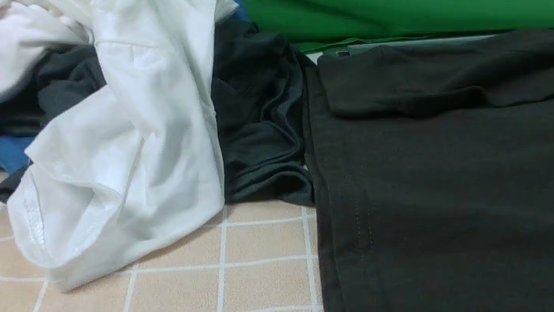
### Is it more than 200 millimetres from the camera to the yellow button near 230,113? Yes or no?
no yellow button in view

### How much distance lies between the shirt near 546,221 and point 201,253, point to point? Use millimetres.
187

